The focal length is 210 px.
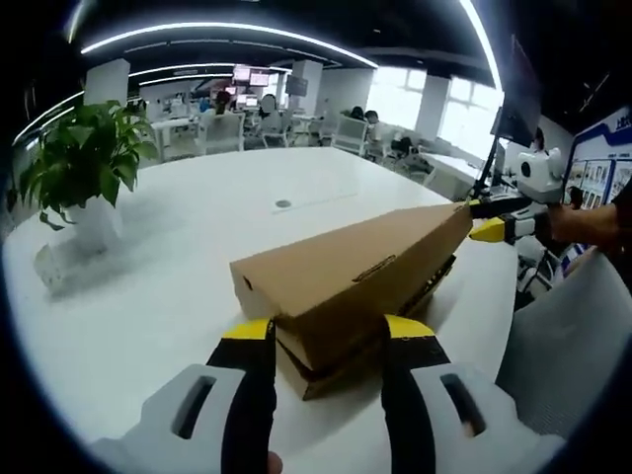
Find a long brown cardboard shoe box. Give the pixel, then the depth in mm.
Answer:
(346, 342), 99 mm

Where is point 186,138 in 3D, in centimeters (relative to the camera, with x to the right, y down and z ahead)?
(-344.6, -227.8, 404.2)

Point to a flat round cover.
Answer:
(283, 204)

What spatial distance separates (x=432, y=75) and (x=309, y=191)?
569.8 cm

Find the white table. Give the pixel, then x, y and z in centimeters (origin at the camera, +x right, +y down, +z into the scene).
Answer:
(198, 238), at (-25.2, 1.7, 36.9)

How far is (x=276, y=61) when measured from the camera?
5360mm

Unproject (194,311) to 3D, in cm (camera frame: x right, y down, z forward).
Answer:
(-18.5, 11.6, 24.0)

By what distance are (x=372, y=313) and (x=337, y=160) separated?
96.8cm

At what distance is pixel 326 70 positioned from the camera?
589.0 cm

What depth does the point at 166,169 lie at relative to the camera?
65.5 cm

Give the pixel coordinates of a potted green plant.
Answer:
(84,163)

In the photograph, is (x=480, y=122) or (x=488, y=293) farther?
(x=480, y=122)

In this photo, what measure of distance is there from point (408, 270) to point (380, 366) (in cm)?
17.5

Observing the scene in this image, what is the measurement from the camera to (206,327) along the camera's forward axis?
0.227 metres

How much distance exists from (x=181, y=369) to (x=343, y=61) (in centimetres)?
736.2

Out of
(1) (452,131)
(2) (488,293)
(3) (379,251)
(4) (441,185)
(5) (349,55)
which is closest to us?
(3) (379,251)

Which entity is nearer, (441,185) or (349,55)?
(441,185)

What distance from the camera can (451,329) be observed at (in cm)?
27.6

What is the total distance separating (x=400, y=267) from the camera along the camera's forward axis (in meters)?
0.127

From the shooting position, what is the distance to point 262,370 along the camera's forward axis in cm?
6.2

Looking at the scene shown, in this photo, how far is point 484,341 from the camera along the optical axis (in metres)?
0.250
